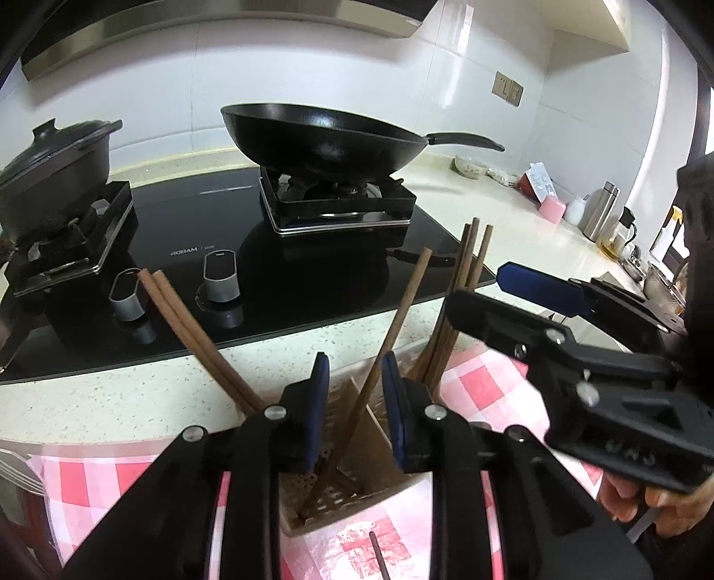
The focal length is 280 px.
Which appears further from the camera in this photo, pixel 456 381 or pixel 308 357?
pixel 456 381

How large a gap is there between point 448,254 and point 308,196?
214mm

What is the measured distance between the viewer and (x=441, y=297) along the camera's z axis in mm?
315

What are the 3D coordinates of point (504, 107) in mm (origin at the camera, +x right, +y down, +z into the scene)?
(551, -689, 737)

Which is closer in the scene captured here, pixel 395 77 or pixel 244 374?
pixel 244 374

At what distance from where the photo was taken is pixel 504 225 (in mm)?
546

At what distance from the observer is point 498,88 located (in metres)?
0.667

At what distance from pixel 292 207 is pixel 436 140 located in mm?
279

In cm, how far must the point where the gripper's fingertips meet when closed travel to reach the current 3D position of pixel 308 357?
10.7

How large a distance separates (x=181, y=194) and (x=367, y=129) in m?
0.363

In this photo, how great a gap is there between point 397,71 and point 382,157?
0.516m

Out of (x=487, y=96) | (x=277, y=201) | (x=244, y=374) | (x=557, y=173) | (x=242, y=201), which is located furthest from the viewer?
(x=557, y=173)

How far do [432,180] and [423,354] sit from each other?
61.9 cm

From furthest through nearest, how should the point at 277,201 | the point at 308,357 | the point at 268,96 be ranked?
the point at 268,96 → the point at 277,201 → the point at 308,357

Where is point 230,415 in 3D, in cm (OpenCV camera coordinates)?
(-9.3, 9.1, 17.6)

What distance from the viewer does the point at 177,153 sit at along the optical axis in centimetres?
48.1

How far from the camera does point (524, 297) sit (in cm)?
14.1

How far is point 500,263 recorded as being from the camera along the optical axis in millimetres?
408

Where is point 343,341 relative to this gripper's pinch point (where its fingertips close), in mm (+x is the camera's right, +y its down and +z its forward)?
(-11, 9, 115)

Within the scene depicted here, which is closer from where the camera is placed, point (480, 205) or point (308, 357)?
point (308, 357)

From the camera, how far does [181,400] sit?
0.569ft

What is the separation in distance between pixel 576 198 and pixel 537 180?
17.5cm

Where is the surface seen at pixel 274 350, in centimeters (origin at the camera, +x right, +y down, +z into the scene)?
(-7.0, 4.8, 22.6)

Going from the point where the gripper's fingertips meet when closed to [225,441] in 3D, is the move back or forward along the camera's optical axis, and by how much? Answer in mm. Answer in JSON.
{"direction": "back", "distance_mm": 62}

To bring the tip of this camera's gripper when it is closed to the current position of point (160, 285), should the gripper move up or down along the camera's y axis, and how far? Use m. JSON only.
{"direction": "up", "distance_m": 0.039}

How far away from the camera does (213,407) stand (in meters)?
0.177

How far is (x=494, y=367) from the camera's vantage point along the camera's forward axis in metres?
0.369
